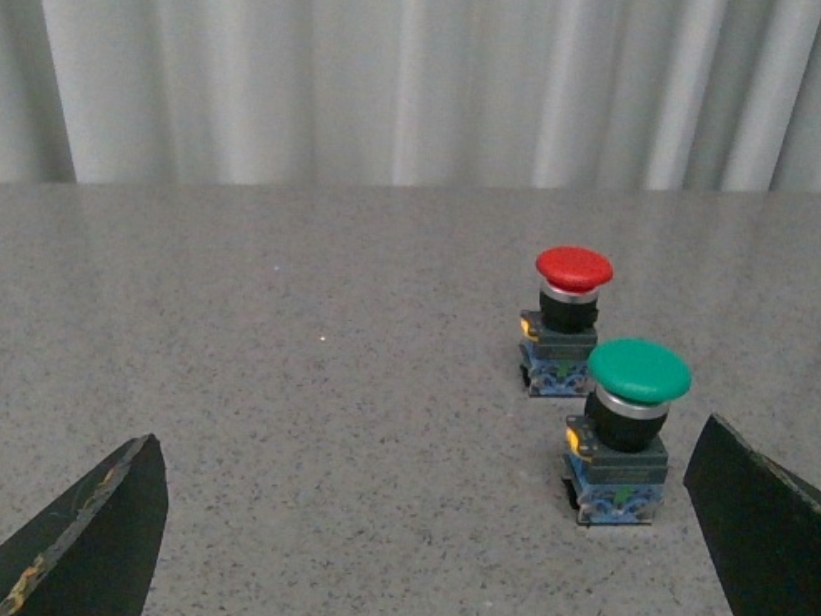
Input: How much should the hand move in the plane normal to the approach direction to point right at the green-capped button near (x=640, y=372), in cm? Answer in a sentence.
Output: To line the gripper up with the green-capped button near (x=640, y=372) in its own frame, it should move 10.2 cm right and 8.1 cm down.
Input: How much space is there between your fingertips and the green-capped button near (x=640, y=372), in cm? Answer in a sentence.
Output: The green-capped button near (x=640, y=372) is located 18.7 cm from the end effector's fingertips.
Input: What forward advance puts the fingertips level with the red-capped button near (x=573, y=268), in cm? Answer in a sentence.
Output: Along where the gripper points, the separation between its tips and the red-capped button near (x=573, y=268) is 22.3 cm.
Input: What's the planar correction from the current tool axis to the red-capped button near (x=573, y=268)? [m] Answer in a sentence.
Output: To center the red-capped button near (x=573, y=268) on the tool axis, the gripper moves 0.102 m right and 0.082 m down.
